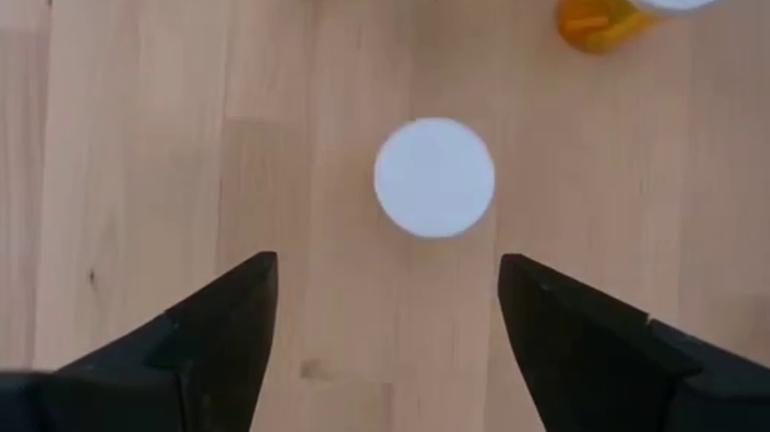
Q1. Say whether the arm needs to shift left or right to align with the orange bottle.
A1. Right

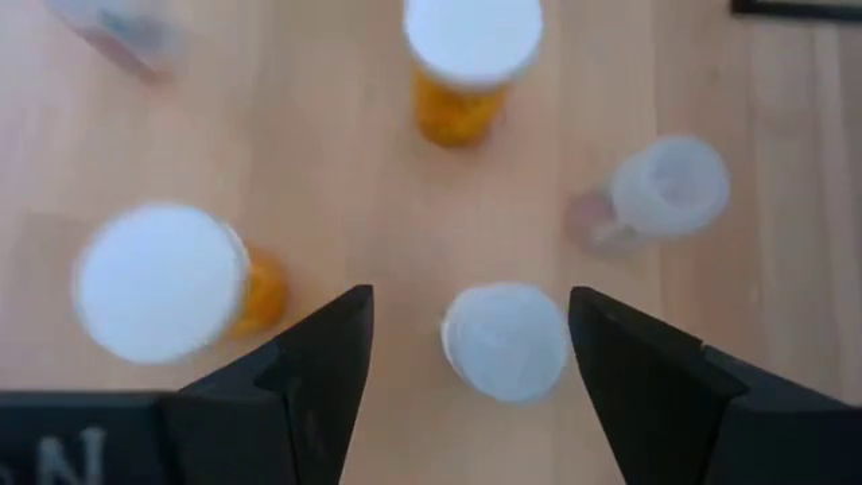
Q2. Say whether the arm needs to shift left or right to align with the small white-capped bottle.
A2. Right

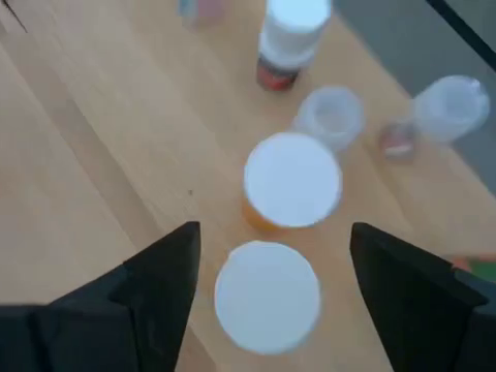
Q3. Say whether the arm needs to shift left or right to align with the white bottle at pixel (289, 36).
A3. Right

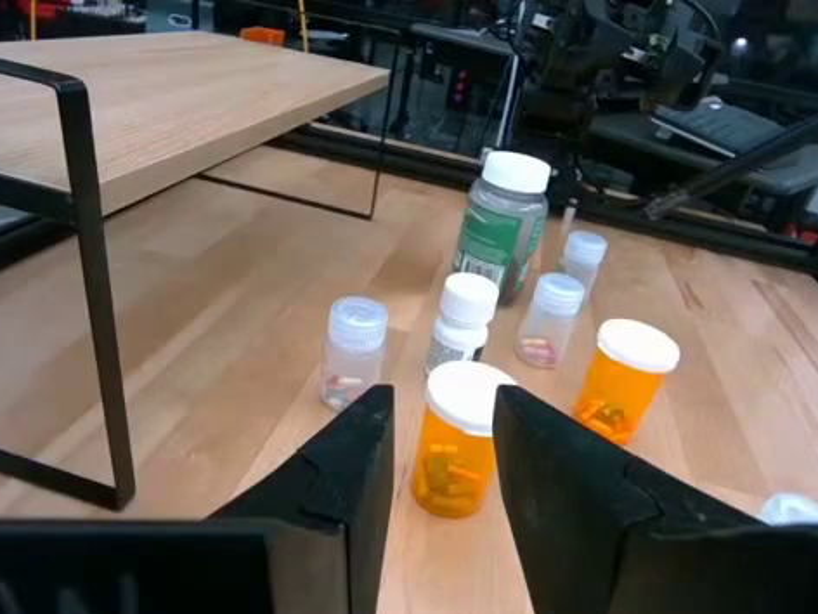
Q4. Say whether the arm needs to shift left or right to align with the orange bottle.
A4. Right

